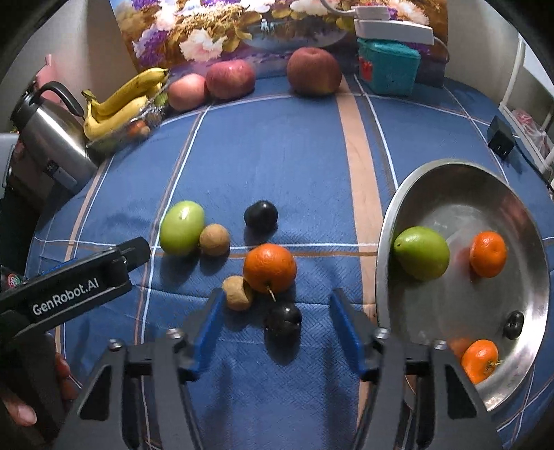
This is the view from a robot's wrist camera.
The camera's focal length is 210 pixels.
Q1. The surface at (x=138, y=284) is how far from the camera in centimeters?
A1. about 18.0 centimeters

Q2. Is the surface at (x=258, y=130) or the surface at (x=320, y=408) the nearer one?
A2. the surface at (x=320, y=408)

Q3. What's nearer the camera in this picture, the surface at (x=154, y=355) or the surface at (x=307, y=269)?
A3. the surface at (x=154, y=355)

